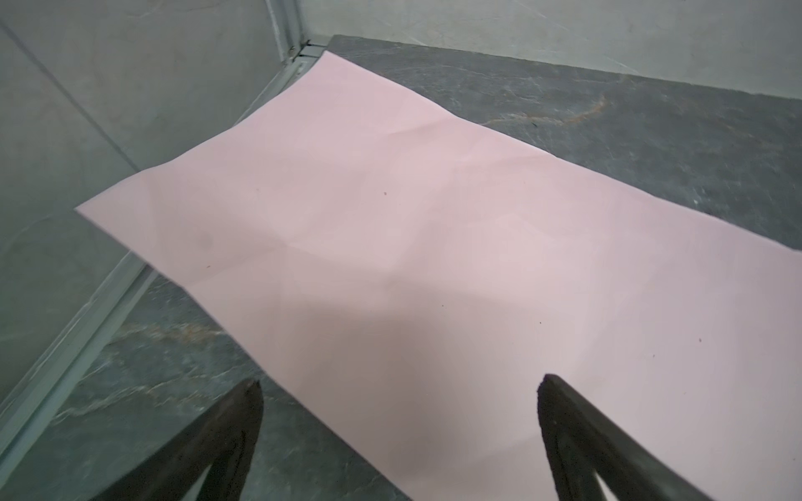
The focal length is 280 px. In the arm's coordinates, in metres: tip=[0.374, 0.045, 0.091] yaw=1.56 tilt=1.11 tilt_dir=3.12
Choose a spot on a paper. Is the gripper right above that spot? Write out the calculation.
Paper: at (433, 217)
Going straight down, the gripper lands at: (394, 422)
Gap right in the image: about 0.030 m
Gap up in the image: about 0.129 m
Image right, in the arm's axes = (cos(yaw), sin(yaw)) = (cos(1.56), sin(1.56)) = (0.011, 1.000)
Image up, in the arm's axes = (-sin(yaw), cos(yaw)) = (-1.000, 0.011)
Move = gap right * image right + gap up * image up = 0.030 * (0.011, 1.000) + 0.129 * (-1.000, 0.011) = (-0.129, 0.031) m
Goal = tip + move = (0.374, 0.045) + (-0.129, 0.031) = (0.245, 0.076) m
Length of the move = sqrt((-0.129)^2 + 0.031^2) = 0.133 m
Lined up (within 0.02 m)? 0.133 >= 0.02, so no
